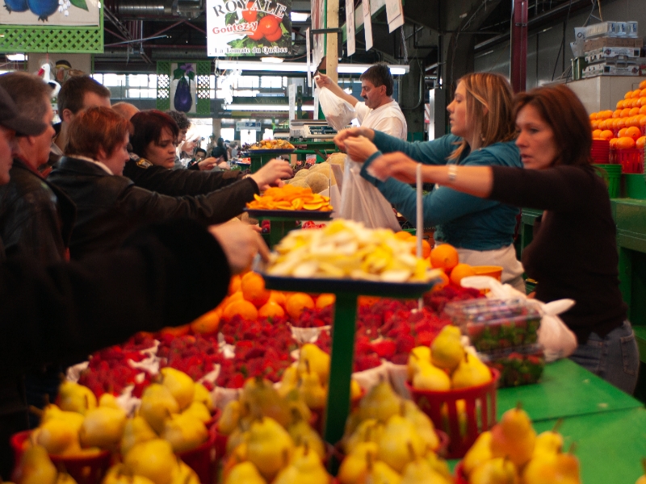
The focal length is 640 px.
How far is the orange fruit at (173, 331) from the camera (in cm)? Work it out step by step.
Endpoints: (160, 332), (190, 328)
Real size ≈ 9.9 cm
Apparent size = √((190 − 160)² + (332 − 328)²) = 30 px
Depth = focal length × real size / apparent size = 640 × 9.9 / 30 = 211.2 cm
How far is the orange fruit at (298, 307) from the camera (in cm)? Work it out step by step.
Endpoints: (285, 305), (314, 305)
Real size ≈ 10.6 cm
Apparent size = 314 − 285 = 29 px
Depth = focal length × real size / apparent size = 640 × 10.6 / 29 = 233.9 cm
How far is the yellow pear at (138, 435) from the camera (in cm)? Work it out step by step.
Endpoints: (120, 452), (156, 433)
Real size ≈ 7.1 cm
Apparent size = √((156 − 120)² + (452 − 433)²) = 41 px
Depth = focal length × real size / apparent size = 640 × 7.1 / 41 = 110.8 cm
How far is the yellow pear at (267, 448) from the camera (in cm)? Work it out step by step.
Endpoints: (249, 428), (286, 464)
Real size ≈ 8.0 cm
Apparent size = √((286 − 249)² + (464 − 428)²) = 52 px
Depth = focal length × real size / apparent size = 640 × 8.0 / 52 = 98.5 cm
